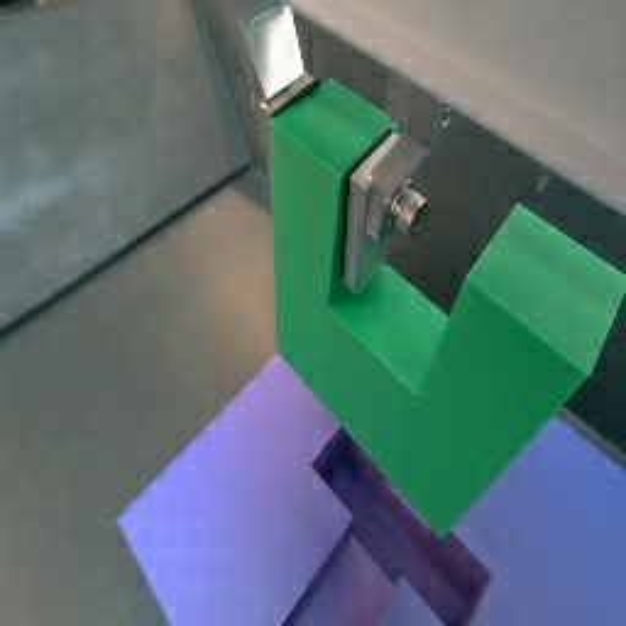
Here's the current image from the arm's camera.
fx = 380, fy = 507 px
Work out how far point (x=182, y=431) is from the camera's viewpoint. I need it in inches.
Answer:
around 12.2 in
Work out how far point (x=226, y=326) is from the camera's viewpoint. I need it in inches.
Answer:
around 14.4 in
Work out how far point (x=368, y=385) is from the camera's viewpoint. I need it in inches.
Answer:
around 5.8 in
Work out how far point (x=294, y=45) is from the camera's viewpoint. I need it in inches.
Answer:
around 4.9 in
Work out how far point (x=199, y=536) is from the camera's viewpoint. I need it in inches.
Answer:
around 8.5 in
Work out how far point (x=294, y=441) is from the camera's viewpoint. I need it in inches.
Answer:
around 9.7 in
